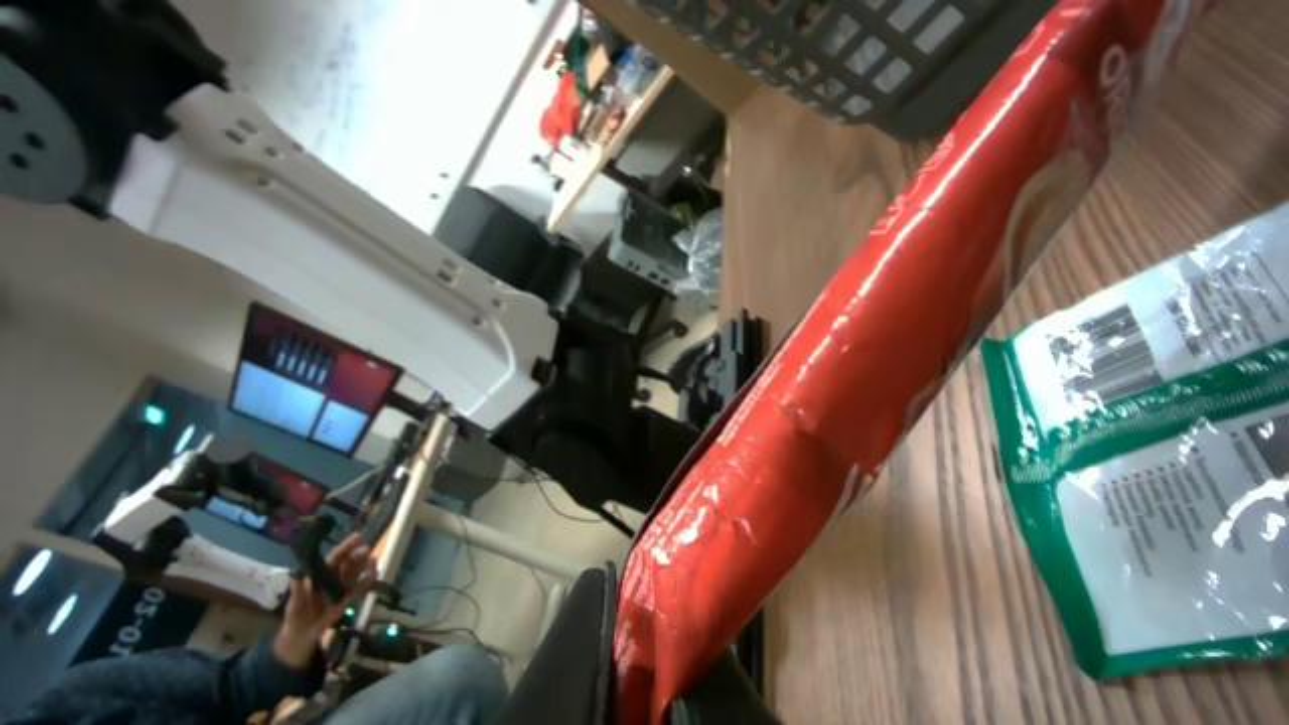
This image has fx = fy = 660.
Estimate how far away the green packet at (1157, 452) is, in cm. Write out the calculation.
True size ≈ 13.2 cm
Opposite edges: (1135, 277), (1184, 663)
Size in the image = √((1184 − 1135)² + (663 − 277)²) = 389 px
Distance = focal length × true size / size in the image = 660 × 13.2 / 389 = 22.4 cm
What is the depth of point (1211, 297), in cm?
21.7
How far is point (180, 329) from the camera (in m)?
3.12
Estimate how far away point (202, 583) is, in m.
1.07
